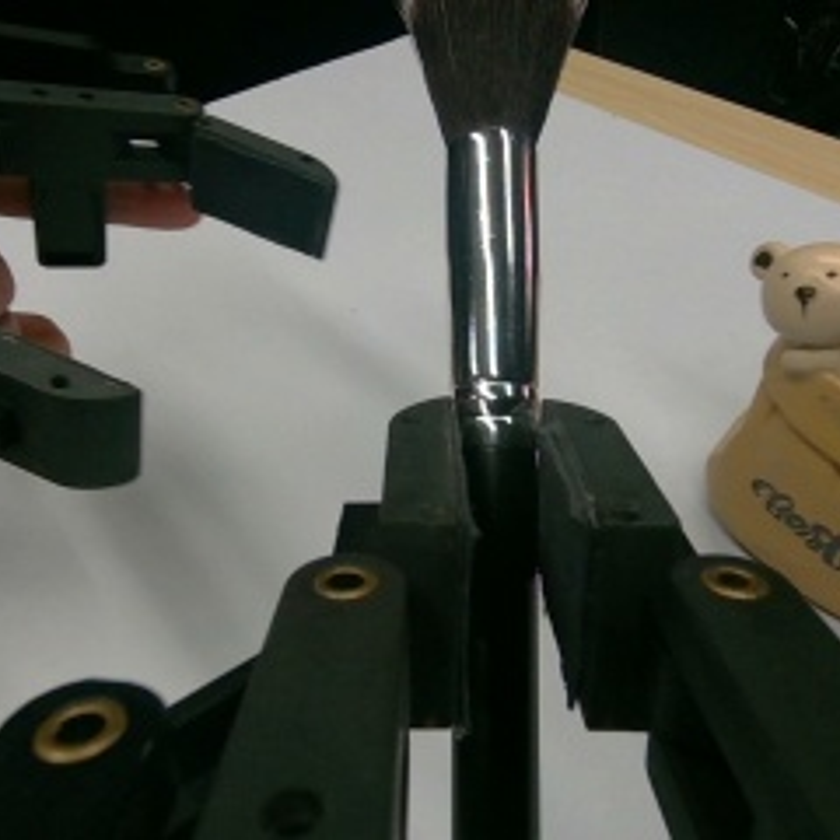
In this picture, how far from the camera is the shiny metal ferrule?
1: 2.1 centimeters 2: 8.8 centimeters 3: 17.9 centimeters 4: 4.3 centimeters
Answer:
2
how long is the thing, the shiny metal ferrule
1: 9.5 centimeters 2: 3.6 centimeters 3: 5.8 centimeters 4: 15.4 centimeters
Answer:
2
